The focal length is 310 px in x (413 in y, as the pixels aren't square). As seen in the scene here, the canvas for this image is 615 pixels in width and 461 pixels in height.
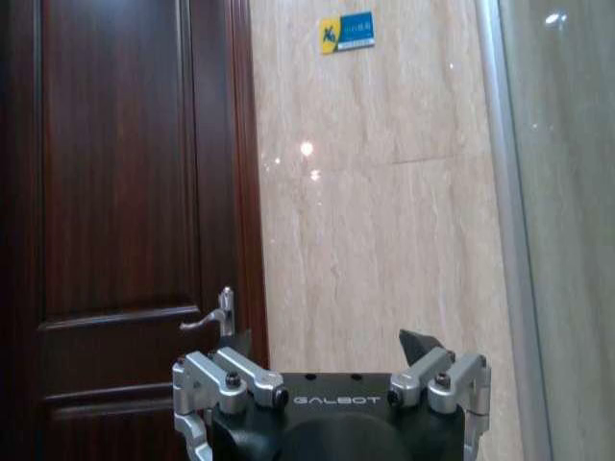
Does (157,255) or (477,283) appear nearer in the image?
(477,283)

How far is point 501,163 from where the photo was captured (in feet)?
2.121

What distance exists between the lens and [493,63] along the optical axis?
664 millimetres

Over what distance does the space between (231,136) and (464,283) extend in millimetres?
562

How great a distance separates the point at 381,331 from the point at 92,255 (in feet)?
2.500

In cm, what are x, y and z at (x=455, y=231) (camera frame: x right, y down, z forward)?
(30.7, -0.4, 66.9)

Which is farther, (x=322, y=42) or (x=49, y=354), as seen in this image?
(x=49, y=354)

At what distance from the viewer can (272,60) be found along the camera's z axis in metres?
0.731

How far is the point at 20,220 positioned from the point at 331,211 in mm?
858

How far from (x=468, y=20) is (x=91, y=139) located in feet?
3.213

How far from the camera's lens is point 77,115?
0.862 metres

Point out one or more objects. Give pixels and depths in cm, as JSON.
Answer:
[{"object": "door wall", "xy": [332, 344], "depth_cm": 67.4}]

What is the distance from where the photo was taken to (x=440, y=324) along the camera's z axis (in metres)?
0.658

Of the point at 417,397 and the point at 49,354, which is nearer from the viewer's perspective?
the point at 417,397

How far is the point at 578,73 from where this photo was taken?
0.626 metres

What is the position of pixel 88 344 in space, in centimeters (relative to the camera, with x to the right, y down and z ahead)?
(-58.7, 21.7, 81.9)

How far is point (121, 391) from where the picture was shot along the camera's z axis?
80.4cm

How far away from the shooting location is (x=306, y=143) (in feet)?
2.326
